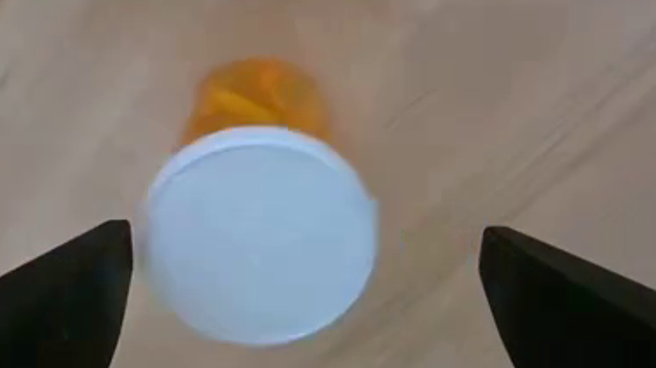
The spot at pixel 534,224 appears at a camera distance of 185 mm.
The estimated depth of the spot at pixel 161,361 from the camera is 197 mm.
A straight line from the spot at pixel 653,145 to the spot at pixel 609,115 would be 18 mm long.
Between the spot at pixel 388,203 and the spot at pixel 349,257, the one that lies farther from the camera is the spot at pixel 388,203.
From the camera's viewpoint, the farther of the spot at pixel 23,86 and the spot at pixel 653,145 is the spot at pixel 653,145.
From where the picture was taken, the spot at pixel 609,115 is about 170 mm away.
